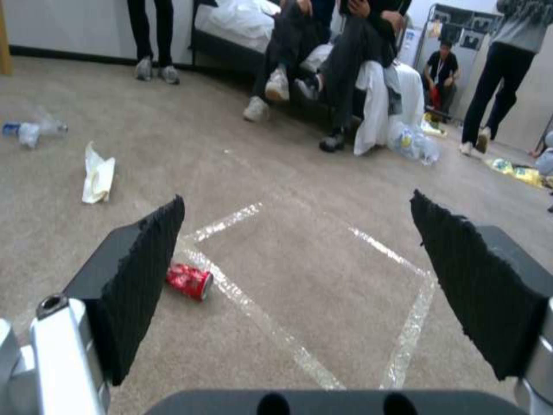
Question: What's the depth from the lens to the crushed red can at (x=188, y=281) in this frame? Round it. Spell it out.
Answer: twenty-seven inches

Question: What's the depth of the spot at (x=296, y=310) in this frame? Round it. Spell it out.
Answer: twenty-nine inches

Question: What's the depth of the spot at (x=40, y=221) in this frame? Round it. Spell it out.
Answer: thirty-one inches

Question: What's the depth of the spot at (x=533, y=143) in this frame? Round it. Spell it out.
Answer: one hundred sixty-two inches

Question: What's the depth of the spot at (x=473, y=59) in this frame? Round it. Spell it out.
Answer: one hundred seventy-seven inches

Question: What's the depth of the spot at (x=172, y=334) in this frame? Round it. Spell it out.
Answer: twenty-four inches

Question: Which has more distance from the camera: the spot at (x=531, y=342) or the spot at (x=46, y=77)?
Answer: the spot at (x=46, y=77)

